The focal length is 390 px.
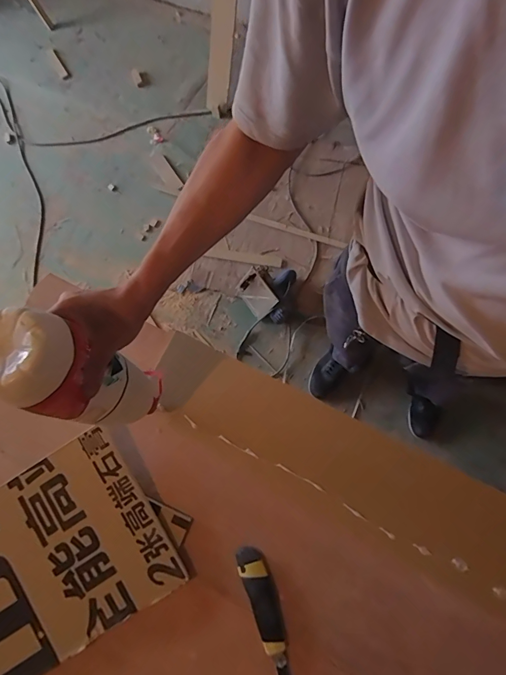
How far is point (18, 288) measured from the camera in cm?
154.5

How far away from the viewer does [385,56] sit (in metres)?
0.24

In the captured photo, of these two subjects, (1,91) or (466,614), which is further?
(1,91)

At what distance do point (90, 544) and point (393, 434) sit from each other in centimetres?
94.7

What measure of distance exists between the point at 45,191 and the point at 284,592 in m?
1.71

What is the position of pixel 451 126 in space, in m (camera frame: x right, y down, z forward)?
(0.119, -0.126, 0.232)

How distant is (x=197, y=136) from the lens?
1608 mm

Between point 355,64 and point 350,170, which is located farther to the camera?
point 350,170

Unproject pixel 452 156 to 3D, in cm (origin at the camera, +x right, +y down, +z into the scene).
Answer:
(12.6, -11.4, 24.5)

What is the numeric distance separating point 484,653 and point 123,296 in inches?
25.96

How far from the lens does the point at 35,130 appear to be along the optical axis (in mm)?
1669

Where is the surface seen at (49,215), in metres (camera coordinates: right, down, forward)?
(-0.828, -0.497, 1.584)

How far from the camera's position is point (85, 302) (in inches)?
16.91

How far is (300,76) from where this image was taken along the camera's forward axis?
30.5cm

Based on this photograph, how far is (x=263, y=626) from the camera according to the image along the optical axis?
564 mm

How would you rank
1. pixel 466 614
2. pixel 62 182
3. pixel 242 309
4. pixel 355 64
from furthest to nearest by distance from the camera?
pixel 62 182 → pixel 242 309 → pixel 466 614 → pixel 355 64

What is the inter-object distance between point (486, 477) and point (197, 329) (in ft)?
3.46

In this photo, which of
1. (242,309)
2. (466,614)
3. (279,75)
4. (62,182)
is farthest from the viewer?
(62,182)

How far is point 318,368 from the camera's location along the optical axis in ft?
4.32

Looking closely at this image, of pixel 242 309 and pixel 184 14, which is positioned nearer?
pixel 242 309

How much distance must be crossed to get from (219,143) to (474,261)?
292 mm

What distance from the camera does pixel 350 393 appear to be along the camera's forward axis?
1.31 m

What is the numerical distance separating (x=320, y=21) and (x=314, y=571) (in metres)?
0.66
